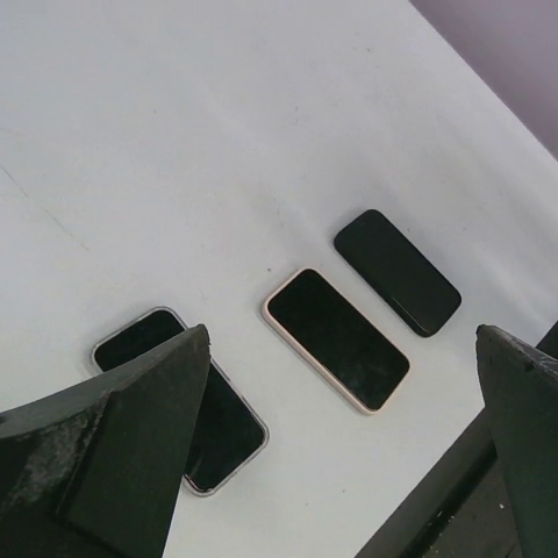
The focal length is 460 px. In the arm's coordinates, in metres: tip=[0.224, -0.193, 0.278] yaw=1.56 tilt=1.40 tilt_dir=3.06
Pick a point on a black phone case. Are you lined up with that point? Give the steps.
Black phone case: at (378, 250)
Spot straight below the gripper: (234, 453)
Error right in the image ≈ 0.135 m
Error up in the image ≈ 0.219 m
Image right, in the arm's axes = (cos(yaw), sin(yaw)) = (cos(1.56), sin(1.56)) = (0.011, 1.000)
Image up, in the arm's axes = (-sin(yaw), cos(yaw)) = (-1.000, 0.011)
Move = error right × image right + error up × image up = 0.135 × (0.011, 1.000) + 0.219 × (-1.000, 0.011) = (-0.218, 0.137) m
Target = tip + move = (0.224, -0.193) + (-0.218, 0.137) = (0.006, -0.056) m
Length of the move = √((-0.218)² + 0.137²) = 0.257 m
Lined up (within 0.02 m)? 0.257 ≥ 0.02, so no
